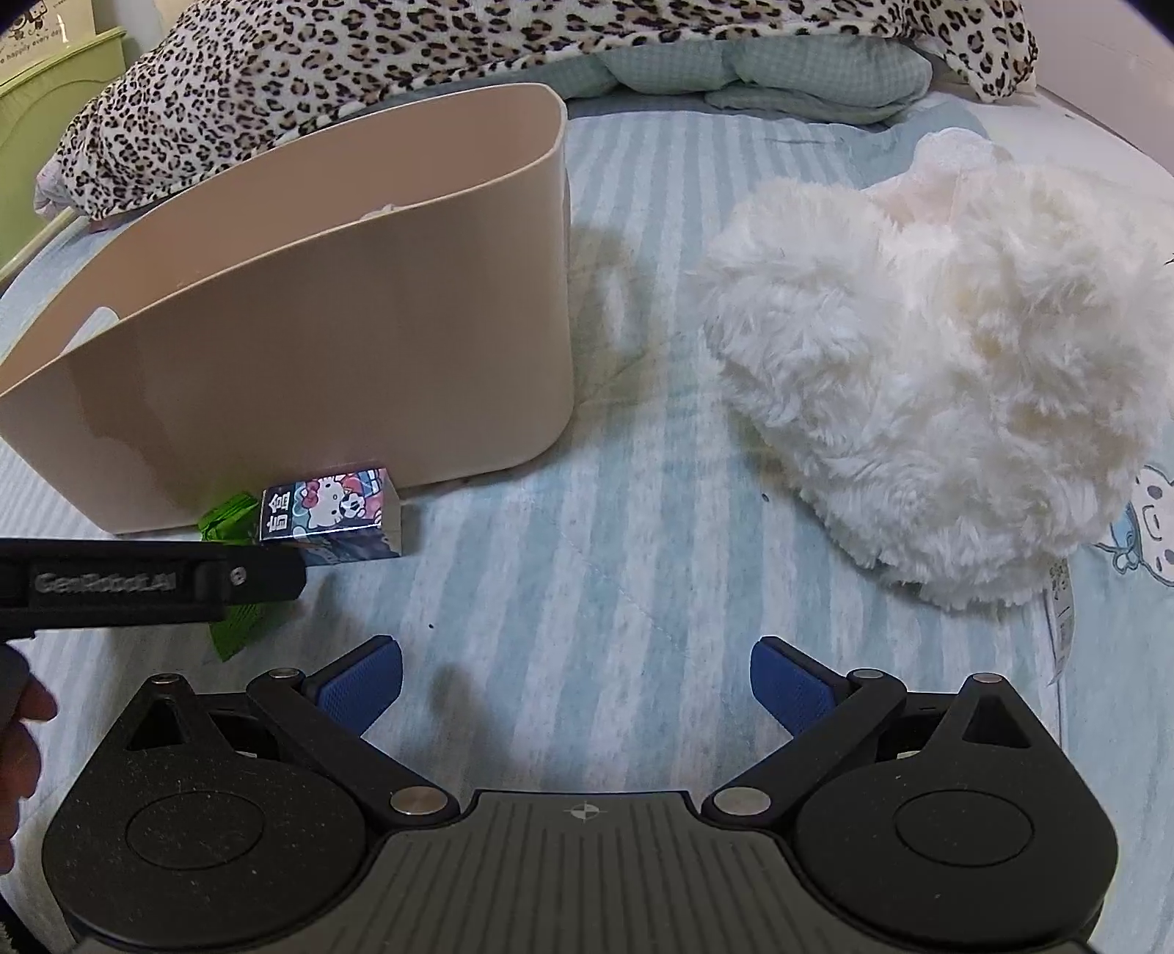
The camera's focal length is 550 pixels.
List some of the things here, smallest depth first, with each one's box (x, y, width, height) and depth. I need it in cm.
- white fluffy heart pillow: [700, 130, 474, 478]; 11.5 cm
- beige storage bin: [0, 84, 573, 449]; 13.0 cm
- small Hello Kitty box: [258, 467, 143, 98]; 17.9 cm
- green plastic packet: [197, 493, 69, 168]; 18.5 cm

